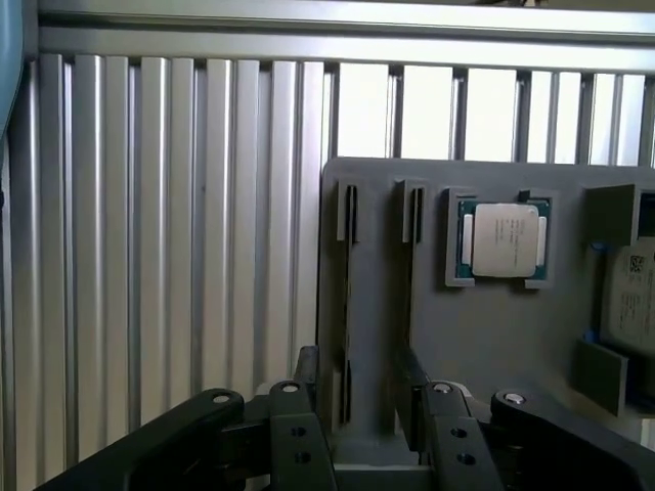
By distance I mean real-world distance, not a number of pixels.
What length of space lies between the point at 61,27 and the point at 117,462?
281mm

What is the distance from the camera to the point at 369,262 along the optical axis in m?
0.248

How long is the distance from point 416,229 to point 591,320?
0.437ft

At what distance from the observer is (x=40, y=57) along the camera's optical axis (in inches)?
9.74

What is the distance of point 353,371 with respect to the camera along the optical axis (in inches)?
9.87

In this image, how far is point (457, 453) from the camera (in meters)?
0.076

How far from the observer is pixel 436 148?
253mm

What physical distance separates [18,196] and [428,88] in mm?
267

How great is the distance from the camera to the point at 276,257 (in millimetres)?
256

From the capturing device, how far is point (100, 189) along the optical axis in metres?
0.253

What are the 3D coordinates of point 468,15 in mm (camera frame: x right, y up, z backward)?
(88, 145, -247)

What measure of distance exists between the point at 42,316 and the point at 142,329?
65mm

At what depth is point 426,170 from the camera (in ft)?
0.805

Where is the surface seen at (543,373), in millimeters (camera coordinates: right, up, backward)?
(137, -78, -252)

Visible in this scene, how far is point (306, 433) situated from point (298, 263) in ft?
0.574

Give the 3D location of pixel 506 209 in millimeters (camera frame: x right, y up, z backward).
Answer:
(104, 24, -232)

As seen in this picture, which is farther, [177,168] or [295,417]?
[177,168]

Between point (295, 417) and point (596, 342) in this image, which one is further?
point (596, 342)

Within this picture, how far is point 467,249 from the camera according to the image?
23.5 cm

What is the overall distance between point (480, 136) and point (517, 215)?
57 millimetres

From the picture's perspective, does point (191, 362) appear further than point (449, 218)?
Yes
